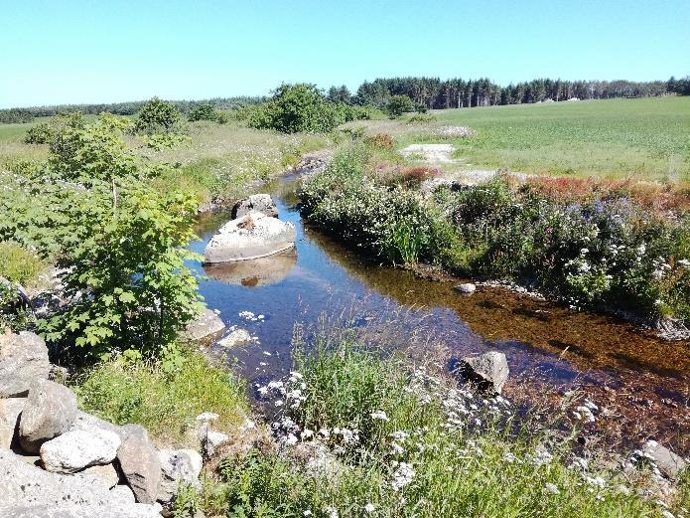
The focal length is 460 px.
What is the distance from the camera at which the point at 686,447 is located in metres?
7.76

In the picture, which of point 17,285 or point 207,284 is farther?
point 207,284

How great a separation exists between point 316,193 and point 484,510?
21529 mm

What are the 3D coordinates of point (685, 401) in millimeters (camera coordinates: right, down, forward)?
(6713, 2799, 9148)

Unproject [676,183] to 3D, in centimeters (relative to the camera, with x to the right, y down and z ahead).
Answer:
(1204, -274, 1684)

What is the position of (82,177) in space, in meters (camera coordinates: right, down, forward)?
(-4.47, -1.39, 7.92)

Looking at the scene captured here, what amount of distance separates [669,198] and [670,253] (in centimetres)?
307

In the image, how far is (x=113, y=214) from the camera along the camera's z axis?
7.50m

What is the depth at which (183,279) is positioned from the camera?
25.4 ft

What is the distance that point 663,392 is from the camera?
9.52m

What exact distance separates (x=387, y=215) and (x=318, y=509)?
1430cm

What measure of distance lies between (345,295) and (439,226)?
4.82 meters

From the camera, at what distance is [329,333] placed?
433 inches

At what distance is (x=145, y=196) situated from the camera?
730 cm

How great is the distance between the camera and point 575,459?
5.50 meters

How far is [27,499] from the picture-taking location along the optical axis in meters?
4.05

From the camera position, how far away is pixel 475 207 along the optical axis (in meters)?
17.5

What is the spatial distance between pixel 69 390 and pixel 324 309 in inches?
328

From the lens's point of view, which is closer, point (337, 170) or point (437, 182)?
point (437, 182)

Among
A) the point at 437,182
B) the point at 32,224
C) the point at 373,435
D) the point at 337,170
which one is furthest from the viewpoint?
the point at 337,170

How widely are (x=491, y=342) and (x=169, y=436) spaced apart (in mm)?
8128

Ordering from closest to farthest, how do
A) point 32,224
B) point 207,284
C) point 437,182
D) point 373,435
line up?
point 373,435 < point 32,224 < point 207,284 < point 437,182
